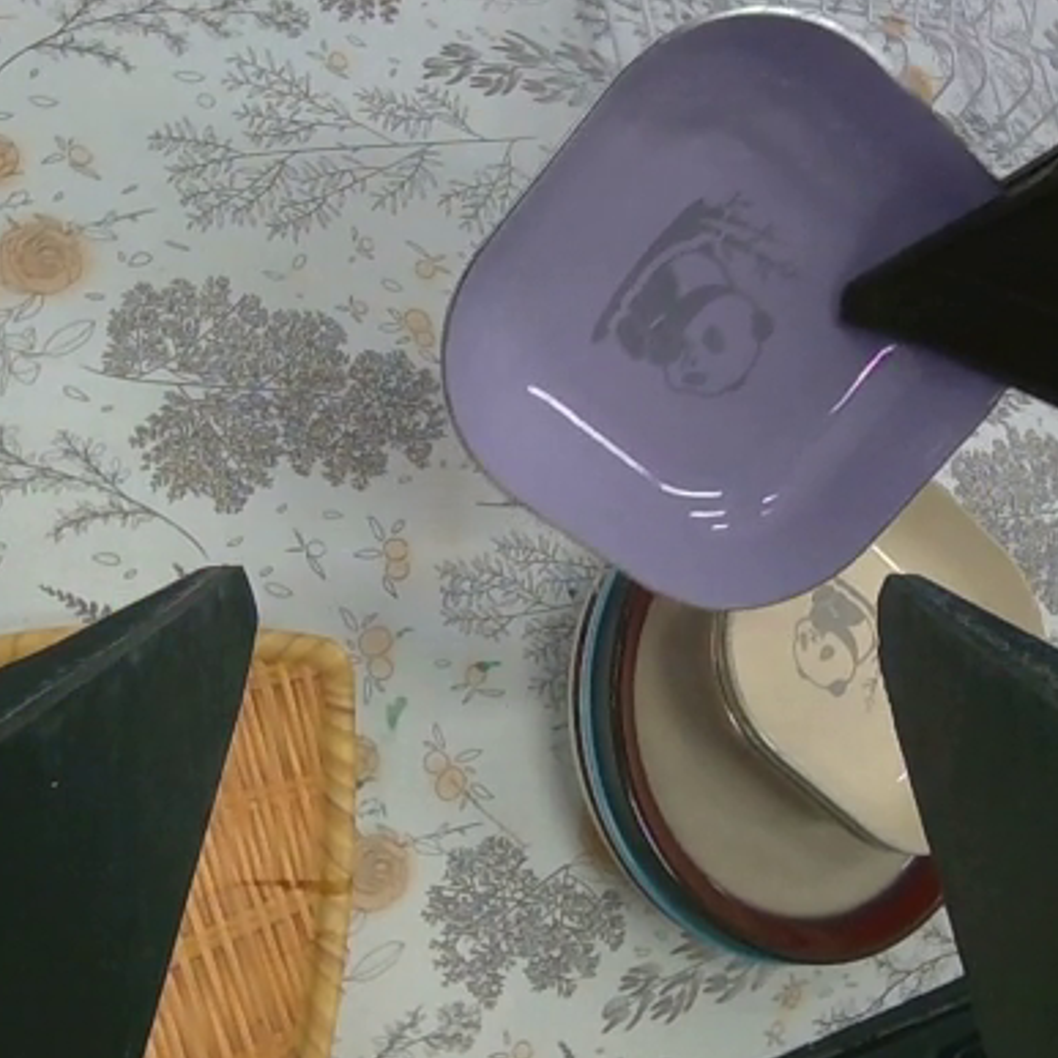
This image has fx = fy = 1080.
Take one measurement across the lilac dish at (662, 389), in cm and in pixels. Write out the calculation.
Actual span ~ 14.9 cm
Edges: (554, 523), (926, 108)
Span in the image = sqrt((926 - 554)**2 + (523 - 108)**2) = 557 px
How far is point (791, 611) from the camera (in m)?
0.45
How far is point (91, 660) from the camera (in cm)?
10.5
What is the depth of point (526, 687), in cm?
43.1
